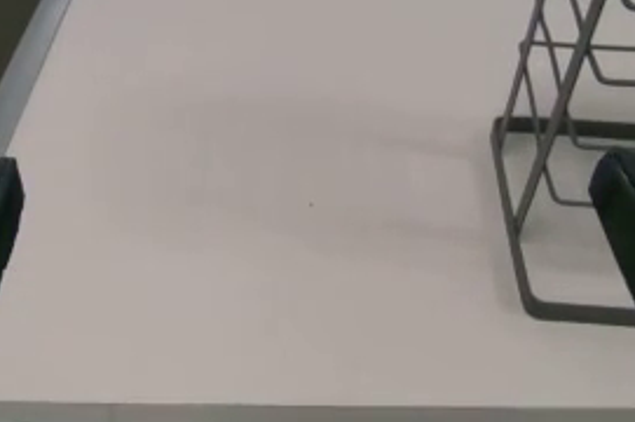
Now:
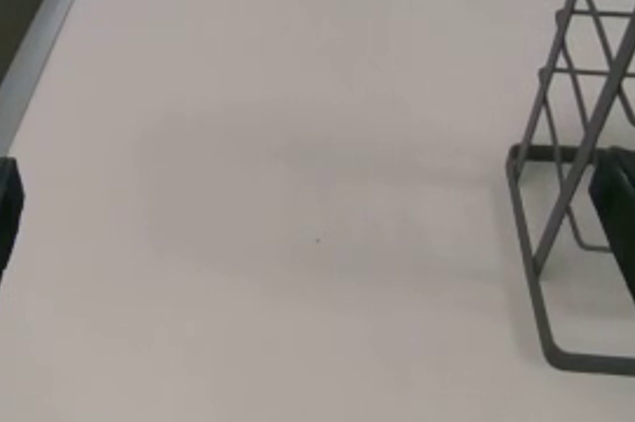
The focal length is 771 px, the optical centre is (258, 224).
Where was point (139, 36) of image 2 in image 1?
[140, 19]
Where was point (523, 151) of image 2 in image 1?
[505, 122]
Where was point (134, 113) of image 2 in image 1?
[136, 89]
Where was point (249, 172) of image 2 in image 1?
[246, 143]
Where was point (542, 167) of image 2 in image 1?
[523, 137]
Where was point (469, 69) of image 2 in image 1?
[456, 49]
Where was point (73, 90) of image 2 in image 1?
[78, 68]
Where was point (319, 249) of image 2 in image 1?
[313, 212]
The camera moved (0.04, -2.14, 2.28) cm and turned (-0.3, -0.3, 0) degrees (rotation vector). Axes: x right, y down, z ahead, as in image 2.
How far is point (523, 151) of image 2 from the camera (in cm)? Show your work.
Same point in image 1: (505, 122)
Lens distortion: small
Corrected for the turn = (505, 122) rotated by (0.3, 0.3, 0) degrees = (510, 118)
Parallax in y = 118 - 151 = -33 px
Pixels from centre = 118 - 224 = -106 px
Depth = (focal length × move down - pixels from centre × move ahead) / parallax = (771 × (-2.14) - (-106) × 2.28) / (-33) = (-1649.94 - (-241.68)) / (-33) = -1408.26 / (-33) = 42.7 cm
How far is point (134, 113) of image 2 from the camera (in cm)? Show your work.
Same point in image 1: (136, 89)
Lens distortion: small
Corrected for the turn = (136, 89) rotated by (0.3, 0.3, 0) degrees = (140, 85)
Parallax in y = 85 - 113 = -28 px
Pixels from centre = 85 - 224 = -139 px
Depth = (focal length × move down - pixels from centre × move ahead) / parallax = (771 × (-2.14) - (-139) × 2.28) / (-28) = (-1649.94 - (-316.92)) / (-28) = -1333.02 / (-28) = 47.6 cm
